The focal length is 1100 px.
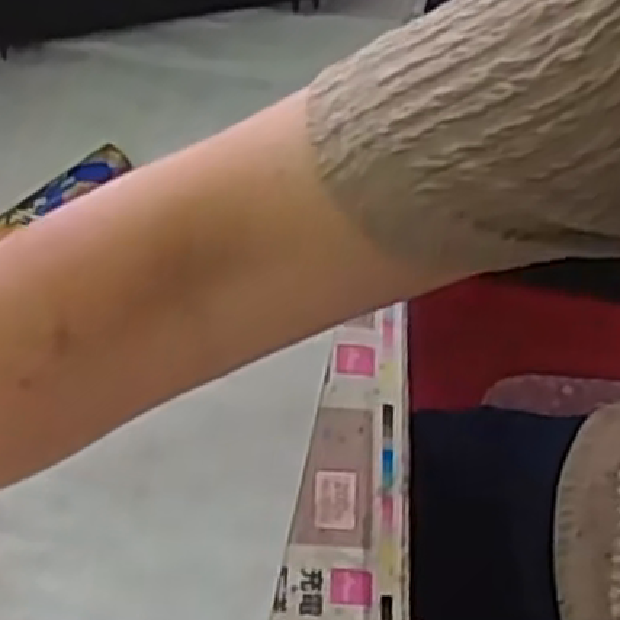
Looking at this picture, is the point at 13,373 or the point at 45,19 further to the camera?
the point at 45,19

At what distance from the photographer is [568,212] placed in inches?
11.11

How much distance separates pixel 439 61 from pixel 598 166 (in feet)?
0.153

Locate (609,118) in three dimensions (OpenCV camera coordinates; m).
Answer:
(0.069, -0.044, 0.264)

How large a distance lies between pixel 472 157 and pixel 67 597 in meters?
0.238

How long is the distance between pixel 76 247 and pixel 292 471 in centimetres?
16.7

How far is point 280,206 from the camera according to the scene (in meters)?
0.296

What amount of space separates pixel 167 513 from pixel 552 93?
0.237 metres

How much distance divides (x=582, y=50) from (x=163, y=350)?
0.139 metres

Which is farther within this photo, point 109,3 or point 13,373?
point 109,3

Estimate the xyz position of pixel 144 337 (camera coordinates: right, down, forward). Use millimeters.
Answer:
(-48, 8, 313)

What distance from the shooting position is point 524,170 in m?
0.273

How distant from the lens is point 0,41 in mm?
515

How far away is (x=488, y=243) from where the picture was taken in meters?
0.292

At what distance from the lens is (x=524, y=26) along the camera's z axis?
0.269 meters

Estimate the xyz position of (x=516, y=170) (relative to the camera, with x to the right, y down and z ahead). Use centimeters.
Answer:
(5.0, -3.4, 27.3)

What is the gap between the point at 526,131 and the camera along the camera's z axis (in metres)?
0.269

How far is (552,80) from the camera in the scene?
10.43 inches

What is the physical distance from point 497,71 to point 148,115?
11.07 inches

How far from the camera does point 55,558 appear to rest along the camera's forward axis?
41.4 cm
